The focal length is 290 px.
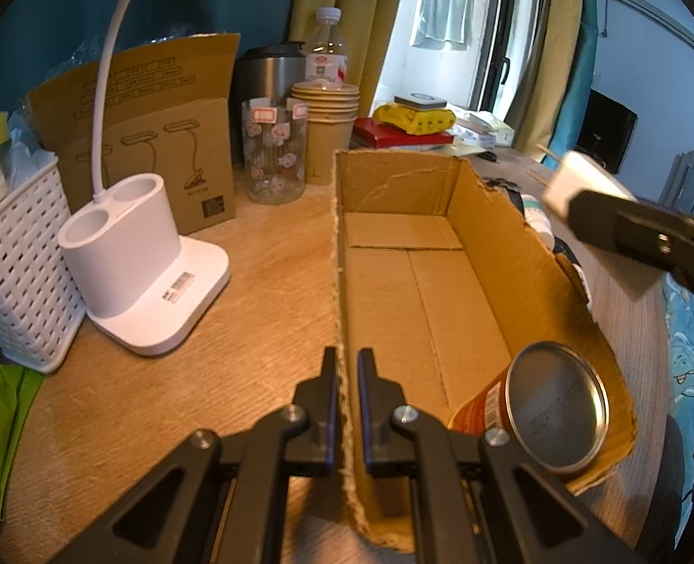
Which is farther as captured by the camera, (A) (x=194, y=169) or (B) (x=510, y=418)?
(A) (x=194, y=169)

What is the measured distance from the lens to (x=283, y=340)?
0.565ft

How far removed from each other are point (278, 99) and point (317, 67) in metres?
0.08

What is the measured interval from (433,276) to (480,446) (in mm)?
167

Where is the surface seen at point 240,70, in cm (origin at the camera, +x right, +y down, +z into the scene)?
(-12.0, -23.9, 25.1)

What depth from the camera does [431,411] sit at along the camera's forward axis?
0.14 metres

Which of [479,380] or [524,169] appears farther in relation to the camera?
[524,169]

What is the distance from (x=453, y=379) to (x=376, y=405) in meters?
0.09

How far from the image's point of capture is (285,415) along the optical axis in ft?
0.25

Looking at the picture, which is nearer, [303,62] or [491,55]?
[303,62]

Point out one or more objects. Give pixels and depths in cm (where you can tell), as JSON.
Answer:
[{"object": "white basket", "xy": [12, 267]}, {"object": "brown carton", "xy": [153, 134], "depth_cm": 16.4}, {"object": "charger", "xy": [574, 184], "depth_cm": 7.6}, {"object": "glass jar", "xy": [276, 153]}, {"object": "tin can", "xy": [555, 413], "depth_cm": 7.8}]

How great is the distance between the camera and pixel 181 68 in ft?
0.45

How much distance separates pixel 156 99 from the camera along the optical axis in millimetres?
146

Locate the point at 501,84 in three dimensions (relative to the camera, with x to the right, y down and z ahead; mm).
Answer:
(625, -798, 857)

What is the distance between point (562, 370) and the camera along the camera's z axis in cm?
8.9

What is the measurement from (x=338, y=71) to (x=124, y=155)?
274mm

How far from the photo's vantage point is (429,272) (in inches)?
8.82

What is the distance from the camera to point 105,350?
14.2cm
